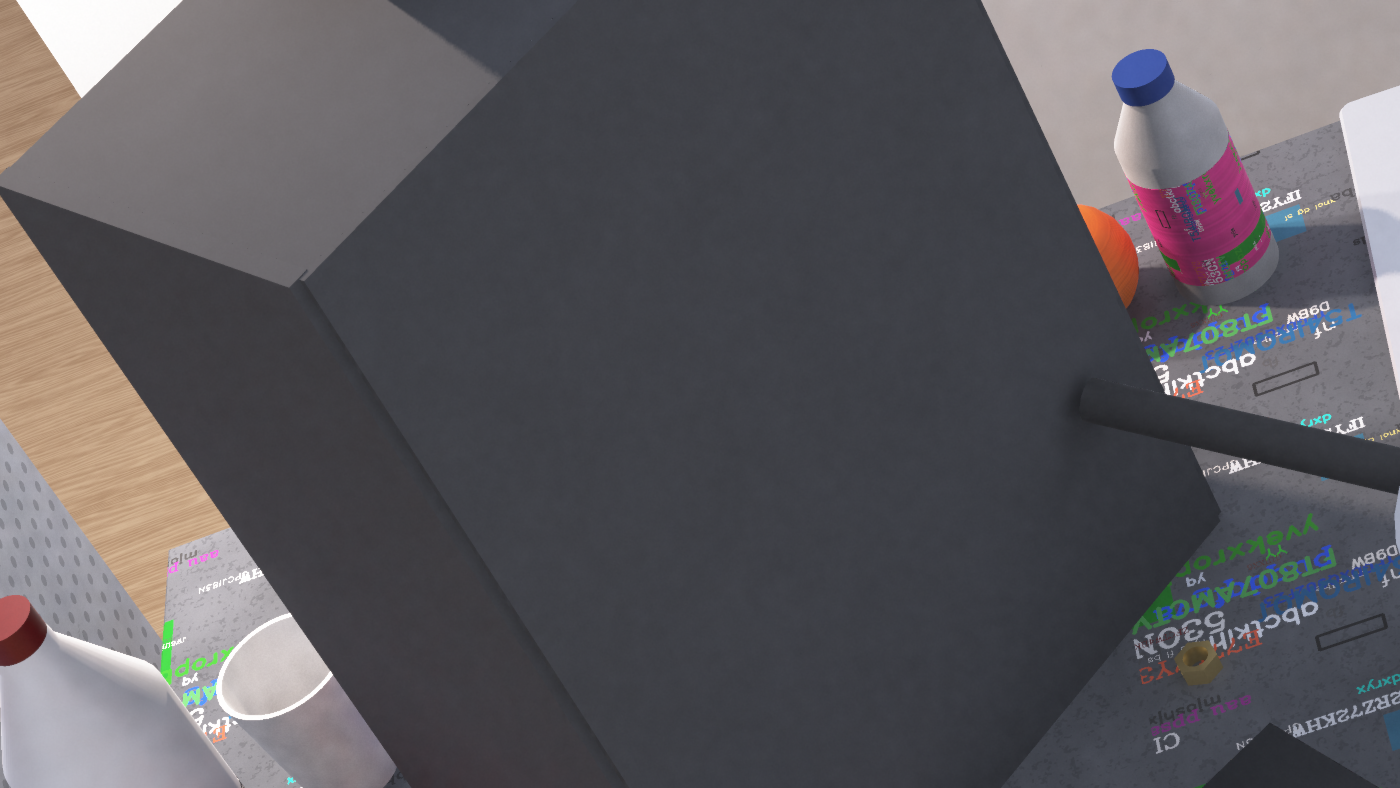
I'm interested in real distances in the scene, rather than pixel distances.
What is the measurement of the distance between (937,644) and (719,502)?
0.579ft

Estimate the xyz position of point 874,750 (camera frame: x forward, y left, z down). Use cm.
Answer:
(189.9, -8.2, 16.8)

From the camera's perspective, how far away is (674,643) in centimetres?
179.0

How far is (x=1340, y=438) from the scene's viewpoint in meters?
1.868

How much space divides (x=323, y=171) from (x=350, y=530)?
19.3cm

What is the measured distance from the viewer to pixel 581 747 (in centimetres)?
177.7

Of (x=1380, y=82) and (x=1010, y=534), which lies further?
(x=1380, y=82)

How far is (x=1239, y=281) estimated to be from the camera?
2147 millimetres

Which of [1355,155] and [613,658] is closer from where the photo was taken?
[613,658]

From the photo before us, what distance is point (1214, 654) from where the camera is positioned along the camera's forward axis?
1961 millimetres

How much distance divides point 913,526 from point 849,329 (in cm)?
11.4

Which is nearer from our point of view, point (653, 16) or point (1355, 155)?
point (653, 16)

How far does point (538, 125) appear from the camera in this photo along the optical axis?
1.664 meters

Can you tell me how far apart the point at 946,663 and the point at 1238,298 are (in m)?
0.340

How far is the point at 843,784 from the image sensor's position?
74.41 inches

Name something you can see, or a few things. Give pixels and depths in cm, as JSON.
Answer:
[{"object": "cup", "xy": [300, 710], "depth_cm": 209.3}, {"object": "nut", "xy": [1193, 657], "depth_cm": 197.4}]

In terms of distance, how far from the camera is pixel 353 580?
181.9 centimetres

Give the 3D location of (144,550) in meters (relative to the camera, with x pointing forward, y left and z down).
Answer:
(3.548, 0.489, 0.138)
